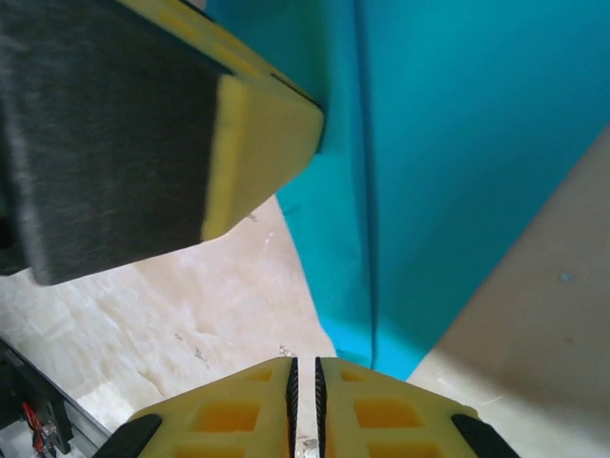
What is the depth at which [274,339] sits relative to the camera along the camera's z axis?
0.447 ft

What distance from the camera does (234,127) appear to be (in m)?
0.066

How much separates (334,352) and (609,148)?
0.089 meters

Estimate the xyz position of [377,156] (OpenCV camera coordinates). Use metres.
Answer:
(0.018, -0.019, 0.092)

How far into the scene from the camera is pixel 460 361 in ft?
0.313

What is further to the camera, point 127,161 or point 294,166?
point 294,166

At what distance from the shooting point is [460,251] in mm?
87

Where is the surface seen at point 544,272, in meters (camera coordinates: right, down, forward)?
(0.051, 0.008, 0.078)

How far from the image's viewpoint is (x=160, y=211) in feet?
0.231

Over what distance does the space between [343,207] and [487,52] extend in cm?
4.8

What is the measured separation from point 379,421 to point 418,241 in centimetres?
4.2

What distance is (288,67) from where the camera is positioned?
10.0 cm

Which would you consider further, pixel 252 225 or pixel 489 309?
pixel 252 225

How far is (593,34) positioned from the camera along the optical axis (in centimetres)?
6.3

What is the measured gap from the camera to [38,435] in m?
0.383

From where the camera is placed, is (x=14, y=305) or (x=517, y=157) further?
(x=14, y=305)

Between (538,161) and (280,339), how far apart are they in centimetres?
9.7

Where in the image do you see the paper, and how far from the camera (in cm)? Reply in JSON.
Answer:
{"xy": [457, 143], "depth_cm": 8.1}
